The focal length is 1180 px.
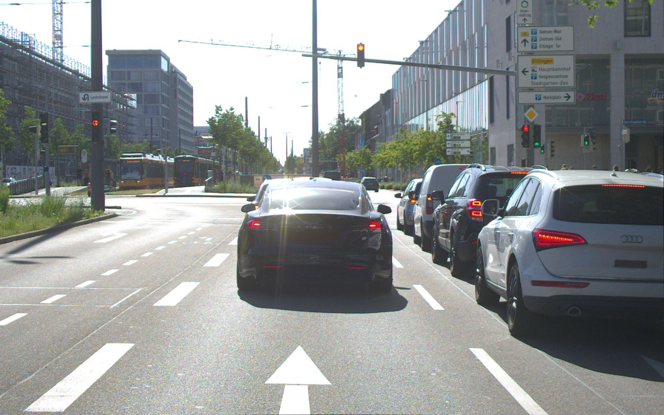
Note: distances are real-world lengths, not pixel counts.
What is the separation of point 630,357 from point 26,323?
575 centimetres

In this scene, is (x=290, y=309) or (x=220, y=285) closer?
(x=290, y=309)

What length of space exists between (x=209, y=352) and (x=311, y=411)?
2.57 m

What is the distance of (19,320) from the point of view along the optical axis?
11.9 metres

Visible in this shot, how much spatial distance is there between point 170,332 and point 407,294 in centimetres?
472

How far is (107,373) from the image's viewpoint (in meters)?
8.91

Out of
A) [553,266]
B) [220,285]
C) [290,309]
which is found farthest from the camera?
[220,285]

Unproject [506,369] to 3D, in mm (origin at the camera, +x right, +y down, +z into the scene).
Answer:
(1411, 1321, 9462)

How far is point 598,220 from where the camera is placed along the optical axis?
1080 centimetres

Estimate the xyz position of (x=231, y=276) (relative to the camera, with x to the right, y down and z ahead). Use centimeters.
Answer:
(-142, 106, 1724)

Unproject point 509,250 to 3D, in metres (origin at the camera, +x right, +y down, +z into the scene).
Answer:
(1.91, 0.50, 12.55)

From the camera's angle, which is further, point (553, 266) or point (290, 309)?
point (290, 309)

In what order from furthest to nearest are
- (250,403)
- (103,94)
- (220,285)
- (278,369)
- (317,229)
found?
(103,94), (220,285), (317,229), (278,369), (250,403)

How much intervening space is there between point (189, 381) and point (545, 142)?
228ft

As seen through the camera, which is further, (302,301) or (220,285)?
(220,285)

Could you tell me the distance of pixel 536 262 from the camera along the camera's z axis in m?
11.0

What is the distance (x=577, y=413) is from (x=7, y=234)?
18.9m

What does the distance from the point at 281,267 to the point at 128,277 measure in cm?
354

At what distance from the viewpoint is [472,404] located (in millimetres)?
7905

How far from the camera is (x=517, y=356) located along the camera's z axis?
10.2m

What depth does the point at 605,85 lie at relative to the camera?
7944 cm

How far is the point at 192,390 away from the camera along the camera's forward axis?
8.19 m

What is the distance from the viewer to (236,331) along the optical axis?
1128 centimetres
